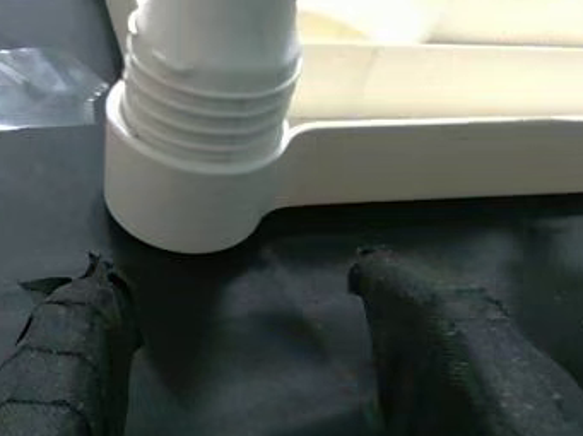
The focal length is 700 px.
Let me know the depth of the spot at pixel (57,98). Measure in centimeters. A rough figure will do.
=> The camera sees the spot at pixel (57,98) at a depth of 23 centimeters.
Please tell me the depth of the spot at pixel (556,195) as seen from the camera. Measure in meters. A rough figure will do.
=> The spot at pixel (556,195) lies at roughly 0.26 meters from the camera.
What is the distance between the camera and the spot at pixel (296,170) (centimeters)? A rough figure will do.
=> Looking through the camera, the spot at pixel (296,170) is about 20 centimeters away.
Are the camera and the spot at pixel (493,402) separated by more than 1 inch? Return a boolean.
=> true
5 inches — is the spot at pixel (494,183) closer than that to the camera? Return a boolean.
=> false
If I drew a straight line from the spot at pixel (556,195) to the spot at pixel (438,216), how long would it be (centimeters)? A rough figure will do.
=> The segment joining the spot at pixel (556,195) and the spot at pixel (438,216) has a length of 5 centimeters.
